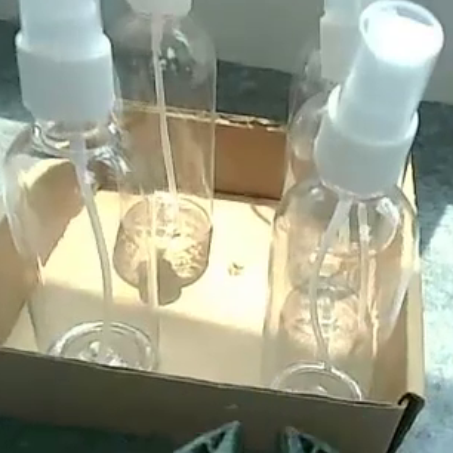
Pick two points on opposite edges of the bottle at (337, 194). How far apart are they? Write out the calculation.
Real size ≈ 3.2 cm
Endpoints: (293, 189), (410, 204)
Size in pixels = √((410 - 293)² + (204 - 189)²) = 118 px
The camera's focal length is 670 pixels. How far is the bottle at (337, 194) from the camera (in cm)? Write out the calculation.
Distance from the camera = focal length × real size / size in pixels = 670 × 3.2 / 118 = 18.2 cm
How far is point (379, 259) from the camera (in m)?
0.180
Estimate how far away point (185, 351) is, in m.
0.254
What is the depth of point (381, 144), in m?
0.151
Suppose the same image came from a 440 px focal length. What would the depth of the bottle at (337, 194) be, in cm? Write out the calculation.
Distance from the camera = focal length × real size / size in pixels = 440 × 3.2 / 118 = 11.9 cm
